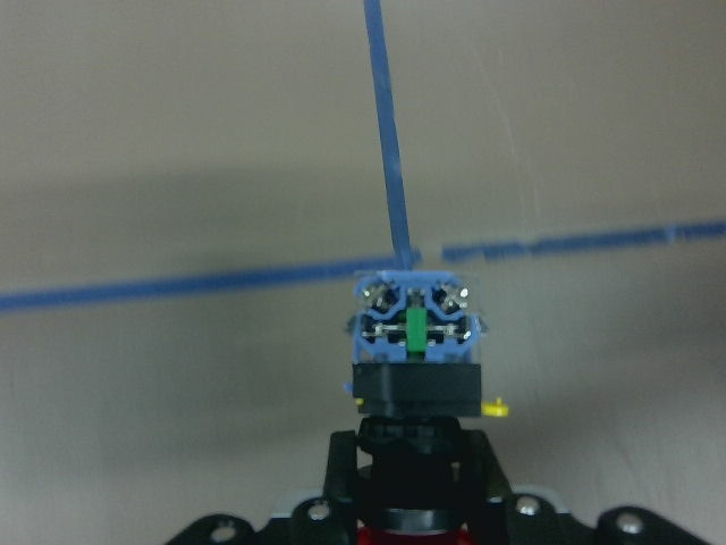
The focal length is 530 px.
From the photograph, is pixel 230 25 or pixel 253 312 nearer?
pixel 253 312

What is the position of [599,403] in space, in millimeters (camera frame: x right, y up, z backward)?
(127, -70, -287)

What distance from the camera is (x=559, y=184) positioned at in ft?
0.999

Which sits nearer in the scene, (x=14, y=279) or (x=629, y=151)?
(x=14, y=279)

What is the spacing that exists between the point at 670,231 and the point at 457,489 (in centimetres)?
24.1

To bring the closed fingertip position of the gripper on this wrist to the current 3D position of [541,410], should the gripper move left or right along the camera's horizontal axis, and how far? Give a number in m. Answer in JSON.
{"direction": "right", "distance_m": 0.083}

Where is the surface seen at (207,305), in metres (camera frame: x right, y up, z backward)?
(-0.087, -0.017, -0.289)

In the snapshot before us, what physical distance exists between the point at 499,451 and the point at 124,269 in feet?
0.746

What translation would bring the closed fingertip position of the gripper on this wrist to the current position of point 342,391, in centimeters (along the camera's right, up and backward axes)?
(-2.5, -0.6, -12.4)

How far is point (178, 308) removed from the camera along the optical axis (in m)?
0.289

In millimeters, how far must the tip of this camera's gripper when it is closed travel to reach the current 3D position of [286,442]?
136

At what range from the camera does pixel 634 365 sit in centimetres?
29.1

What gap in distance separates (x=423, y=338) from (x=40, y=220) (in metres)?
0.254

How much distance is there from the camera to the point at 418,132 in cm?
30.7

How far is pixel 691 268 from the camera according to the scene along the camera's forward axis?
0.983 feet

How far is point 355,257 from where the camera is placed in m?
0.295

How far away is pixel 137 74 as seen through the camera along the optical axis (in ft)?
1.008

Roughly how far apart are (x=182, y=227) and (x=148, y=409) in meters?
0.100

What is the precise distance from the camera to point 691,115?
31.3 centimetres

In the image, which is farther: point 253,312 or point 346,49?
point 346,49

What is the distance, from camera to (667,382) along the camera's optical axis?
29.0cm

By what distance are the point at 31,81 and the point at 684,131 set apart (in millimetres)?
385

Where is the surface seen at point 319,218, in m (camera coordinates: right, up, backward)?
(-0.027, 0.032, -0.298)

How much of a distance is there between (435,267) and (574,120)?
122 mm

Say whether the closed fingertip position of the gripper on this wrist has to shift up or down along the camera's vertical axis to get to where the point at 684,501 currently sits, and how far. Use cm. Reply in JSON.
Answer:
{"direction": "down", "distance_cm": 6.4}
